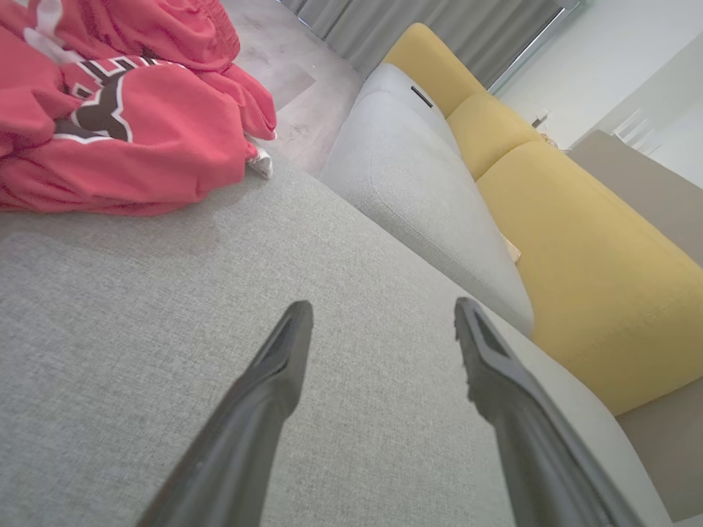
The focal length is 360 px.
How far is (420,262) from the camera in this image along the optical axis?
1.569 ft

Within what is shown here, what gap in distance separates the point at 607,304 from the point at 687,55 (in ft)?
5.200

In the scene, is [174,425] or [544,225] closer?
[174,425]

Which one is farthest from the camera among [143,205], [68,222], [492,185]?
[492,185]

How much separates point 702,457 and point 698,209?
0.746m

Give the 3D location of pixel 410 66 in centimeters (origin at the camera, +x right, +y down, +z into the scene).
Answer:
(44.2, -146.3, 267.1)

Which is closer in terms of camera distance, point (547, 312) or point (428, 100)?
point (547, 312)

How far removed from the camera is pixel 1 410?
0.446 ft

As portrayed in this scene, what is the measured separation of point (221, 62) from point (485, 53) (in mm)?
3775

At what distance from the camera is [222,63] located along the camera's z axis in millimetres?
287

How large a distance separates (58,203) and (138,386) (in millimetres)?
104

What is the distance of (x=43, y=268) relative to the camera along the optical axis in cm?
17.6

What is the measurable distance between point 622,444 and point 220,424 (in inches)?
29.23

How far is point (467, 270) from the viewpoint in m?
0.722

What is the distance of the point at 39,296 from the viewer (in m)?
0.167

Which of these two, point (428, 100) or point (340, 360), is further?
point (428, 100)

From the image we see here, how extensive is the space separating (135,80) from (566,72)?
113.16 inches

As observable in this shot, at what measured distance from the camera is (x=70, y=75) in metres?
0.214

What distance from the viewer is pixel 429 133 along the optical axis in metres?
1.278

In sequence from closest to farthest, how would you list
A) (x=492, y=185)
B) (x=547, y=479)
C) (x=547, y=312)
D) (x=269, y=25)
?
1. (x=547, y=479)
2. (x=547, y=312)
3. (x=492, y=185)
4. (x=269, y=25)

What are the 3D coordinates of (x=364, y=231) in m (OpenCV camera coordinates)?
(0.016, -0.038, 0.428)

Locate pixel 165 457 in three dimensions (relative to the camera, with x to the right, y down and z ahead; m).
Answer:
(-0.082, 0.085, 0.157)

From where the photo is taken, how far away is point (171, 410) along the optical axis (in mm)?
170
